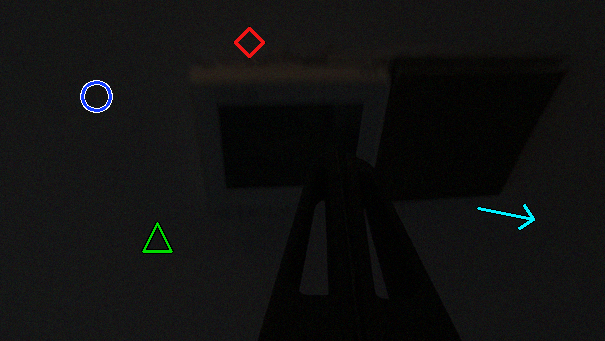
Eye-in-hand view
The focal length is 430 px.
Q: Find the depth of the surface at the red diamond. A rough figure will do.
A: 17 cm
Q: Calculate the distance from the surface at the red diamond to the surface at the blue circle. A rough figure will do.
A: 7 cm
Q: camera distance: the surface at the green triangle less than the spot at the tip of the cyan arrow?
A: Yes
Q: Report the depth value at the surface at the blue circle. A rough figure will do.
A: 18 cm
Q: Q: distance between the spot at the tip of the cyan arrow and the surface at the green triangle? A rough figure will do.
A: 24 cm
